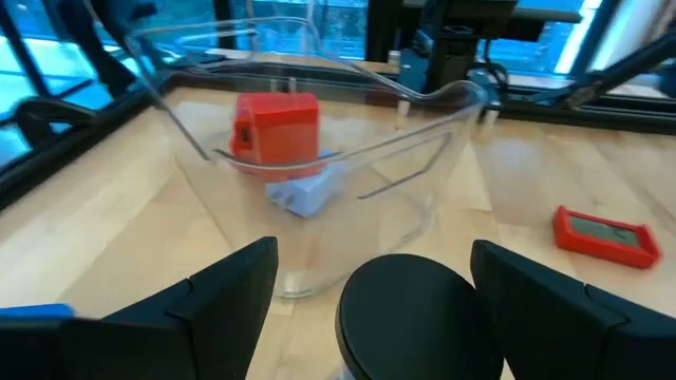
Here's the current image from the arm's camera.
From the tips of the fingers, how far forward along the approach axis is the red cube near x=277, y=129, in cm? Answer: 13.6
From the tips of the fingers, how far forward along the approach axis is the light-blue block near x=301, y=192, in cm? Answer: 14.7
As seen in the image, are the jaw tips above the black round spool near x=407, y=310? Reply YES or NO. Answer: YES
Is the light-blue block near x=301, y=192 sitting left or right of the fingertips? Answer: left
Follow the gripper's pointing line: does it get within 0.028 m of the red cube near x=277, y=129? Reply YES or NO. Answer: NO
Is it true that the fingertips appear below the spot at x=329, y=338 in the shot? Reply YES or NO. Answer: NO
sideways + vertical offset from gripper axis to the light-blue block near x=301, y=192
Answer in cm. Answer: 4.1 to the left, 3.2 down
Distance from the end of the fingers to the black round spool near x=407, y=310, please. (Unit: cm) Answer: 2.2
